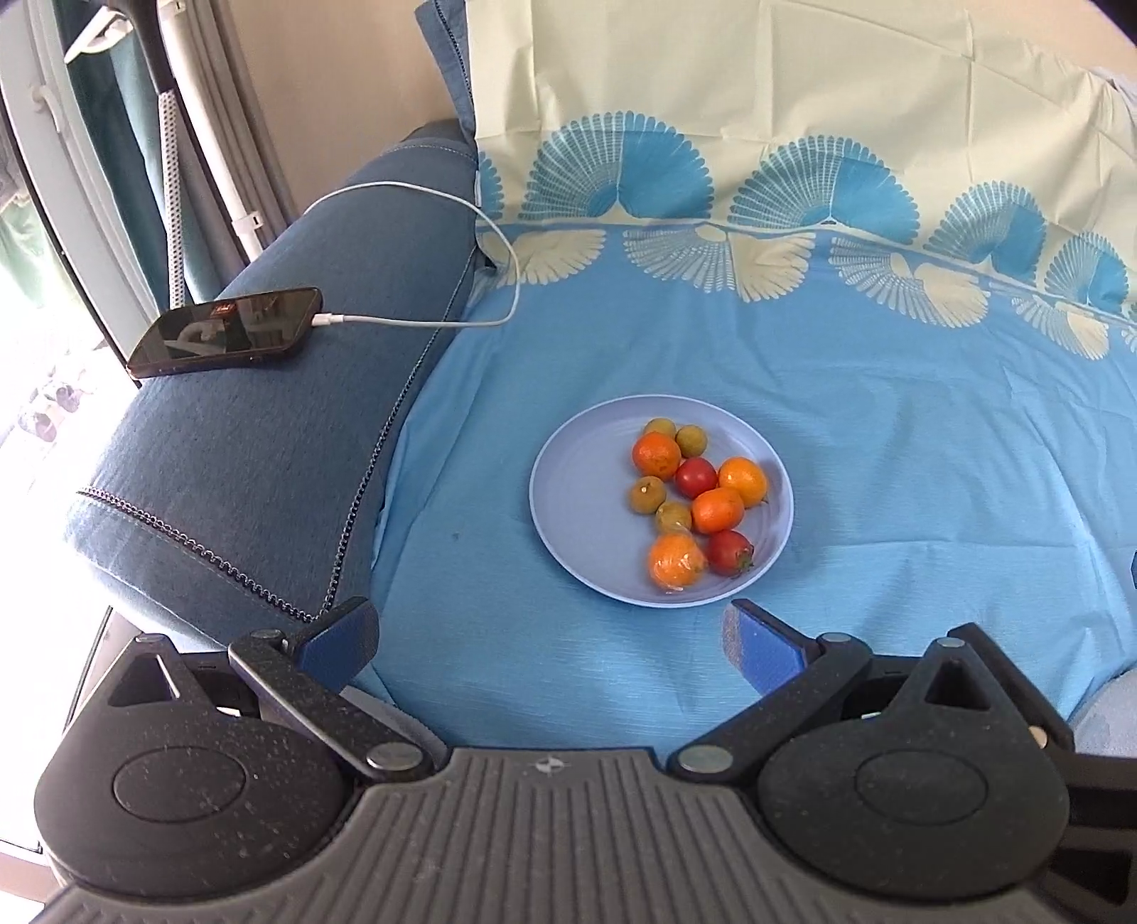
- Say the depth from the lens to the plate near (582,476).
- approximately 41.7 centimeters
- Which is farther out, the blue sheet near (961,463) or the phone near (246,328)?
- the blue sheet
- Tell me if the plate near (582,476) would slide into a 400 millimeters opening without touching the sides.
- yes
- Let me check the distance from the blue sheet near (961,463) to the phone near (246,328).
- approximately 61.7 centimeters
